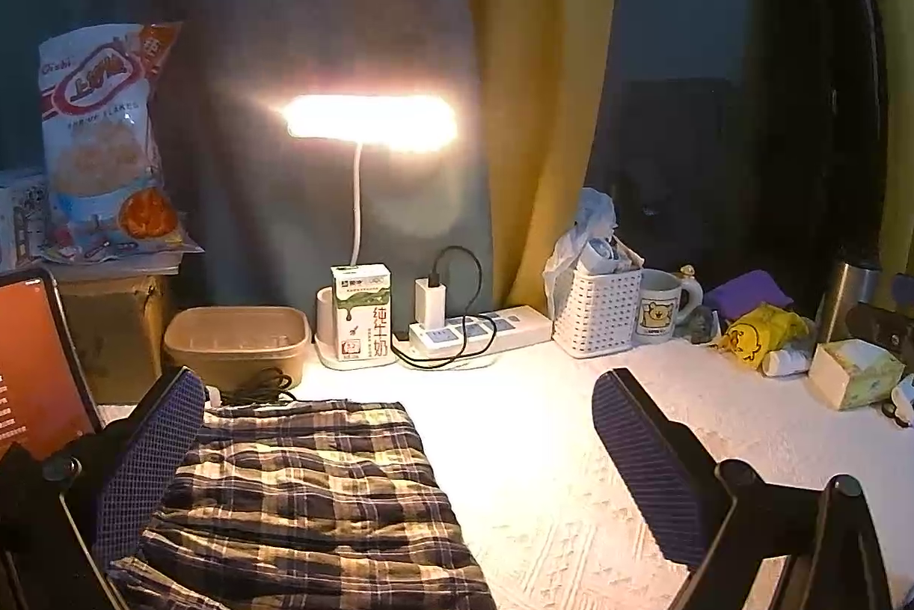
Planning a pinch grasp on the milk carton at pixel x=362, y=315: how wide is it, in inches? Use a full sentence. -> A grasp on the milk carton at pixel x=362, y=315 requires a jaw opening of about 2.5 inches.
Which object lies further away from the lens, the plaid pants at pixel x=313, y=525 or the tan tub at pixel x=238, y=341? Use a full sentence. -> Of the plaid pants at pixel x=313, y=525 and the tan tub at pixel x=238, y=341, the one sitting further away is the tan tub.
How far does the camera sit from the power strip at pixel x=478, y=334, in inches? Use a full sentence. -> The camera is separated from the power strip at pixel x=478, y=334 by 22.2 inches.
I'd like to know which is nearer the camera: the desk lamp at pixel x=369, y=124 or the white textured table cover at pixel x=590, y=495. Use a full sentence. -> The nearer to the camera, of the desk lamp at pixel x=369, y=124 and the white textured table cover at pixel x=590, y=495, is the white textured table cover.
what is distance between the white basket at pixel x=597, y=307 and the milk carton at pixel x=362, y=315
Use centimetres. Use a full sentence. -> From the white basket at pixel x=597, y=307 to the milk carton at pixel x=362, y=315 it is 28.5 centimetres.
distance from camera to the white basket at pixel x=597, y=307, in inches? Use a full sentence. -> The white basket at pixel x=597, y=307 has a depth from the camera of 20.6 inches.
